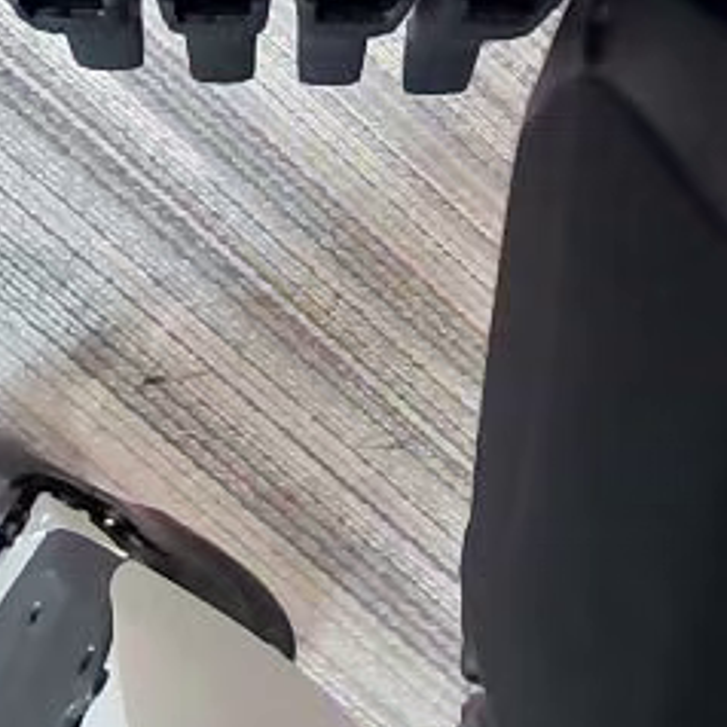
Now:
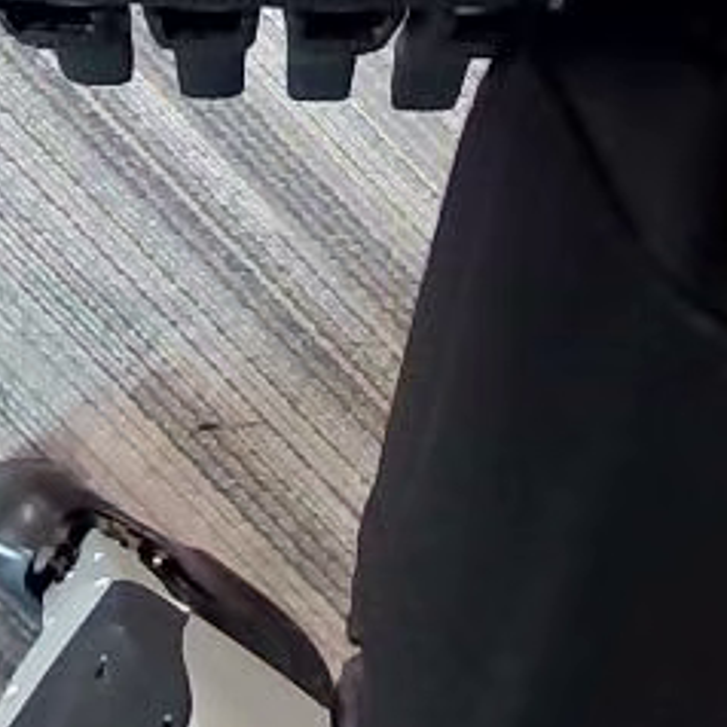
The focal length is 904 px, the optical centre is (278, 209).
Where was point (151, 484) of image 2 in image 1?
[99, 442]
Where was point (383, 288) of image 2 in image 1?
[319, 227]
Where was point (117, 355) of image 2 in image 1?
[54, 317]
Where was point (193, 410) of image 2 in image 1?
[137, 366]
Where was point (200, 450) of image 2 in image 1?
[147, 404]
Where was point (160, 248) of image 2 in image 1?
[89, 205]
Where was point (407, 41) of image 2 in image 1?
on the gripper
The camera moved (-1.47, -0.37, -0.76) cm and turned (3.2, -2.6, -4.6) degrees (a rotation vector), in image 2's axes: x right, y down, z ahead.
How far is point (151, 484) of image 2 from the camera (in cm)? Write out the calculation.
Match in image 1: (99, 442)
Lens distortion: small
With the camera's turn undone = (99, 442) rotated by (-3.2, 2.6, 4.6) degrees = (119, 481)
Shift in x = 119 - 151 = -32 px
Pixels from centre = 119 - 278 = -159 px
Depth = (focal length * move right - pixels from centre * move ahead) / shift = (904 * (-1.47) - (-159) * (-0.76)) / (-32) = (-1328.88 - 120.84) / (-32) = -1449.72 / (-32) = 45.3 cm
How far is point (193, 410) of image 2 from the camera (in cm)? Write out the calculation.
Match in image 1: (137, 366)
Lens distortion: small
With the camera's turn undone = (137, 366) rotated by (-3.2, 2.6, 4.6) degrees = (163, 407)
Shift in x = 163 - 193 = -30 px
Pixels from centre = 163 - 278 = -115 px
Depth = (focal length * move right - pixels from centre * move ahead) / shift = (904 * (-1.47) - (-115) * (-0.76)) / (-30) = (-1328.88 - 87.4) / (-30) = -1416.28 / (-30) = 47.2 cm
